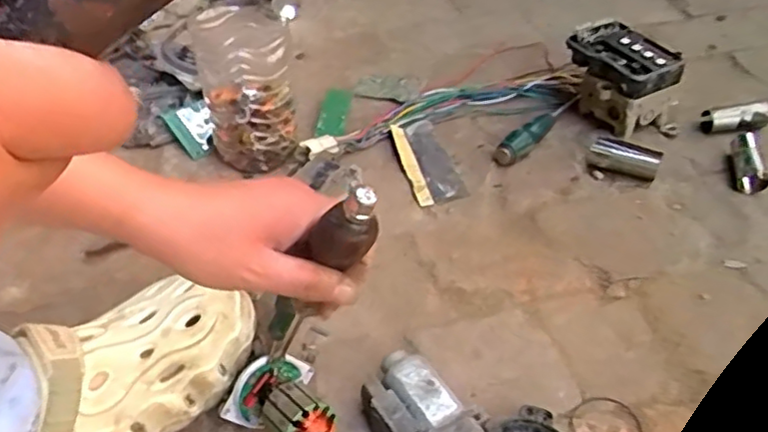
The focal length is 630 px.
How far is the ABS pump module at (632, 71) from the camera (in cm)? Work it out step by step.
Edge pixels: (621, 22), (622, 138)
Physical size ≈ 14.0 cm
Apparent size = √((622 − 621)² + (138 − 22)²) = 116 px
Distance = focal length × physical size / apparent size = 630 × 14.0 / 116 = 76.0 cm
